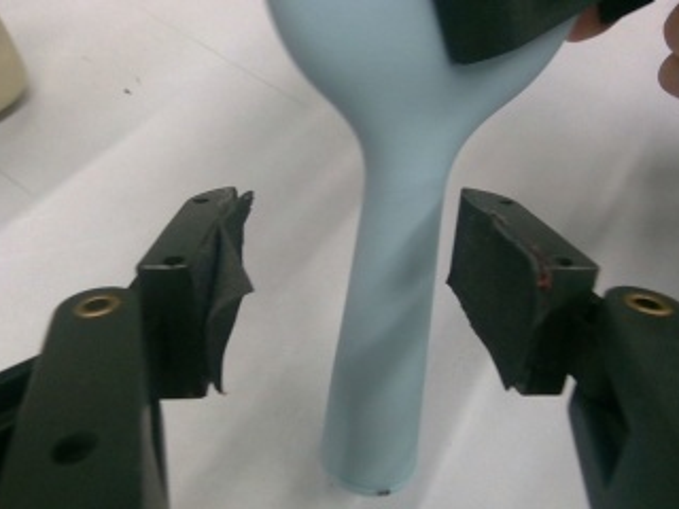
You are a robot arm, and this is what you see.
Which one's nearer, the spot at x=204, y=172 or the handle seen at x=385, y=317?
The handle seen at x=385, y=317.
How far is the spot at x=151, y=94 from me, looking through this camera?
About 23.1 cm.
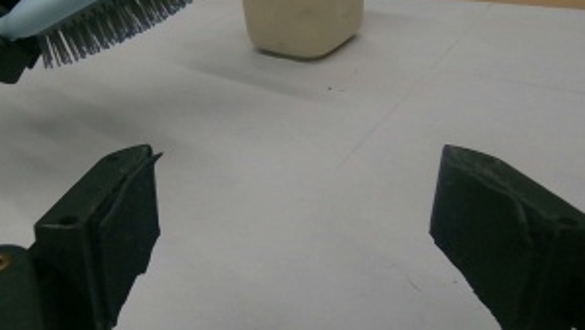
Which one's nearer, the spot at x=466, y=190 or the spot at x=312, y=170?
The spot at x=466, y=190.
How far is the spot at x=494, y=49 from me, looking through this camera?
About 32.6 cm.
